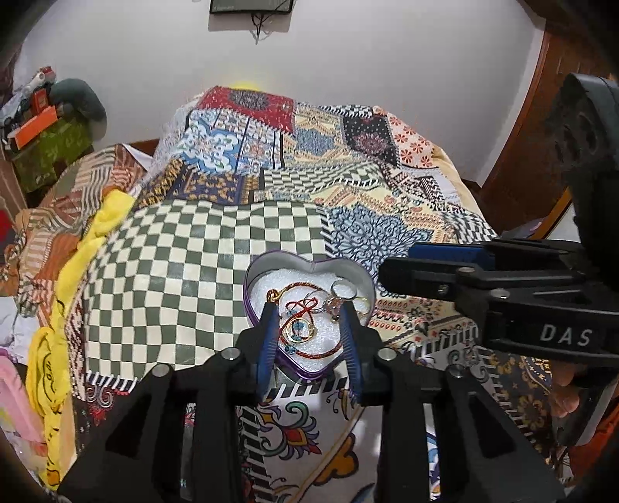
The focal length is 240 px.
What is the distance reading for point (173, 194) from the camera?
25.4 cm

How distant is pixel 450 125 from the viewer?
1359mm

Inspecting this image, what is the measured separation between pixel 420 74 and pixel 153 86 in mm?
1567

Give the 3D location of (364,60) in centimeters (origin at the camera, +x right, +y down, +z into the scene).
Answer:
(30.3, -105.5, 99.6)

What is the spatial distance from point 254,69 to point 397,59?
814 mm

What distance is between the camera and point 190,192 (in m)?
0.25

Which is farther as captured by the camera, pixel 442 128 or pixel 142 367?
pixel 442 128

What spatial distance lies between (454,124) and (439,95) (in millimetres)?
292

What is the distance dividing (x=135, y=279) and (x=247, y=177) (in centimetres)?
24.0

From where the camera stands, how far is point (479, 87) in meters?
1.08

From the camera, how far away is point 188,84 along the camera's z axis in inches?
36.67

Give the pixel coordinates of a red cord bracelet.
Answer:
(310, 306)

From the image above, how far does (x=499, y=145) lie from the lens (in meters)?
1.44

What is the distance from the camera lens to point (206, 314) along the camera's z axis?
170 millimetres

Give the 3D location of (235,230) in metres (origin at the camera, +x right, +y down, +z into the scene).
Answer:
(-0.071, -0.018, 0.218)

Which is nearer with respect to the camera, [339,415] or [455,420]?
[455,420]

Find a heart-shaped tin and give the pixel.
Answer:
(310, 268)

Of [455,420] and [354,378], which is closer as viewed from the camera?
[455,420]

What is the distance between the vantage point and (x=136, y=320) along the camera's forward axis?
146mm
